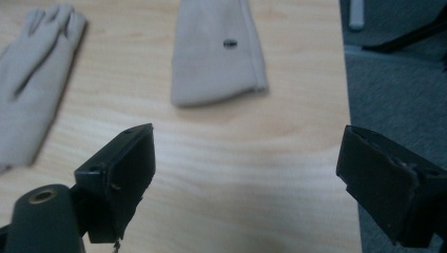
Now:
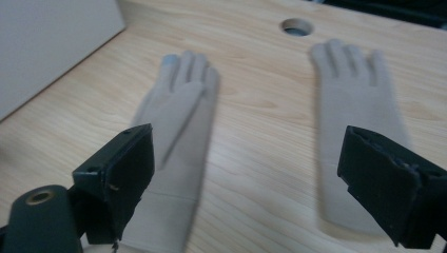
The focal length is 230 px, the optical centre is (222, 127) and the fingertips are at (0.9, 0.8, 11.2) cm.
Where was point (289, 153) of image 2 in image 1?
[150, 65]
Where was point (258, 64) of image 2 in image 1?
[128, 5]
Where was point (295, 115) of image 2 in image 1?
[160, 37]
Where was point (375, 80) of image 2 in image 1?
out of view
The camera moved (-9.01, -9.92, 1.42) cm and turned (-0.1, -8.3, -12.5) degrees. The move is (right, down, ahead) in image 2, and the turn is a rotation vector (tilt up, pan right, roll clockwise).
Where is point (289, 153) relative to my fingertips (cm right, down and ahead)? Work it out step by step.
Same point in image 1: (150, 65)
Lens distortion: small
Corrected for the turn = (150, 65) rotated by (0.1, 8.3, 12.5) degrees = (199, 56)
Shift in y = 56 - 153 = -97 px
Pixels from centre = 56 - 127 = -71 px
Depth = (focal length · move down - pixels from centre · move ahead) / shift = (230 · (-9.92) - (-71) · 1.42) / (-97) = (-2281.6 - (-100.82)) / (-97) = -2180.78 / (-97) = 22.5 cm
Right of the camera = (x - centre x) · depth / focal length = (289 - 222) · 22.5 / 230 = 6.6 cm
Down from the camera = (y - centre y) · depth / focal length = (153 - 127) · 22.5 / 230 = 2.5 cm
From the fingertips = (right, down, depth) - fingertips = (6.6, 2.5, 22.5) - (0.9, 0.8, 11.2) = (5.7, 1.7, 11.3) cm
Between the fingers? no
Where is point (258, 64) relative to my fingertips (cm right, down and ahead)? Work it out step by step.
Same point in image 1: (128, 5)
Lens distortion: small
Corrected for the turn = (128, 5) rotated by (0.1, 8.3, 12.5) degrees = (192, -4)
Shift in y = -4 - 64 = -68 px
Pixels from centre = -4 - 127 = -131 px
Depth = (focal length · move down - pixels from centre · move ahead) / shift = (230 · (-9.92) - (-131) · 1.42) / (-68) = (-2281.6 - (-186.02)) / (-68) = -2095.58 / (-68) = 30.8 cm
Right of the camera = (x - centre x) · depth / focal length = (258 - 222) · 30.8 / 230 = 4.8 cm
Down from the camera = (y - centre y) · depth / focal length = (64 - 127) · 30.8 / 230 = -8.4 cm
From the fingertips = (right, down, depth) - fingertips = (4.8, -8.4, 30.8) - (0.9, 0.8, 11.2) = (3.9, -9.2, 19.6) cm
Between the fingers? no
